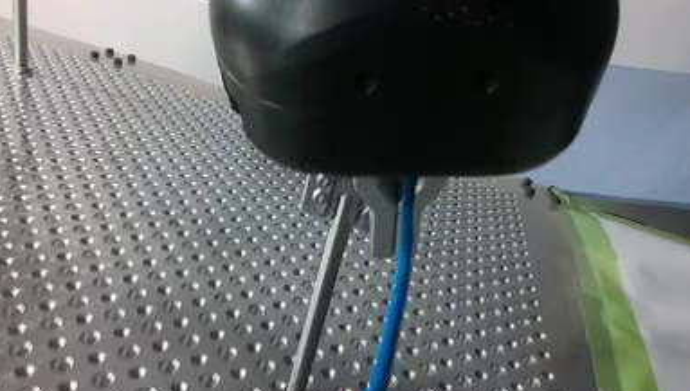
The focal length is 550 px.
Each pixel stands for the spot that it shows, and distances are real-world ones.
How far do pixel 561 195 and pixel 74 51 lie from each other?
590 mm

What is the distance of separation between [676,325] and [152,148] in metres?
0.444

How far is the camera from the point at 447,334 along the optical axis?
327 mm

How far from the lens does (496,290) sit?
38.9 centimetres

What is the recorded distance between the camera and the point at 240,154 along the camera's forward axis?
503mm

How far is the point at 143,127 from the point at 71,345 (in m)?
0.294

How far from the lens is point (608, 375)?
328mm

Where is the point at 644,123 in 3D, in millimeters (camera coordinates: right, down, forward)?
(426, -103, 781)

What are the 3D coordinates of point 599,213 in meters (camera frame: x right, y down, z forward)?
(0.283, 0.020, 0.607)

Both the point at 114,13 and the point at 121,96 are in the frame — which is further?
the point at 114,13

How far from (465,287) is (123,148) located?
294 mm

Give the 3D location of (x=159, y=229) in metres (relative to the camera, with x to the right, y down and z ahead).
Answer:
(-0.119, 0.022, 0.355)

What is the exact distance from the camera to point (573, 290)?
0.418m

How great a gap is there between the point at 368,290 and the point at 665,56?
0.997m

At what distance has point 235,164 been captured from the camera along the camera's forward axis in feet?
1.570

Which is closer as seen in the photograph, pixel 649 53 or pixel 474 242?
pixel 474 242

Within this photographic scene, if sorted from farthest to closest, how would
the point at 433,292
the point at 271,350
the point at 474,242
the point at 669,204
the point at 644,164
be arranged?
the point at 644,164 → the point at 669,204 → the point at 474,242 → the point at 433,292 → the point at 271,350

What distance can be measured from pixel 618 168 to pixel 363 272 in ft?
1.507

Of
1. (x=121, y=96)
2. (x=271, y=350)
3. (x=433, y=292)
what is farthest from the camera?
(x=121, y=96)

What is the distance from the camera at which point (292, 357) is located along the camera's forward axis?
0.276 meters

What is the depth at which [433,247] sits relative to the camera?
42.6 centimetres

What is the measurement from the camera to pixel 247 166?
0.483 m
